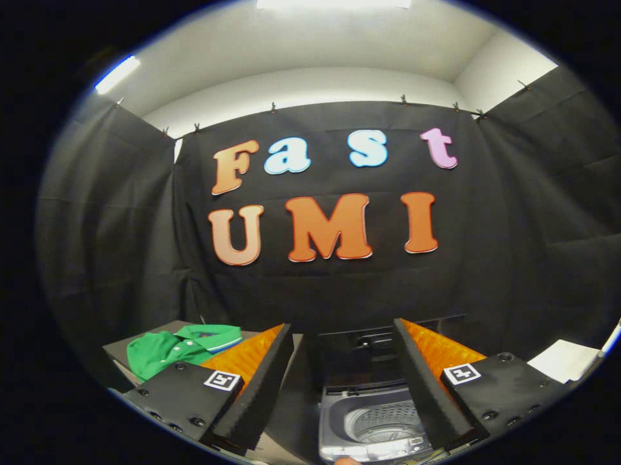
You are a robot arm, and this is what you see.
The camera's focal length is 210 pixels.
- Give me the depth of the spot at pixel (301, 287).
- 95.6 centimetres
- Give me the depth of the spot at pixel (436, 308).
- 85.3 centimetres
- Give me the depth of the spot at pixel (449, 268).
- 86.1 centimetres
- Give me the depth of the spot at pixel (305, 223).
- 97.1 centimetres
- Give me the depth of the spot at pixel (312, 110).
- 104.3 centimetres
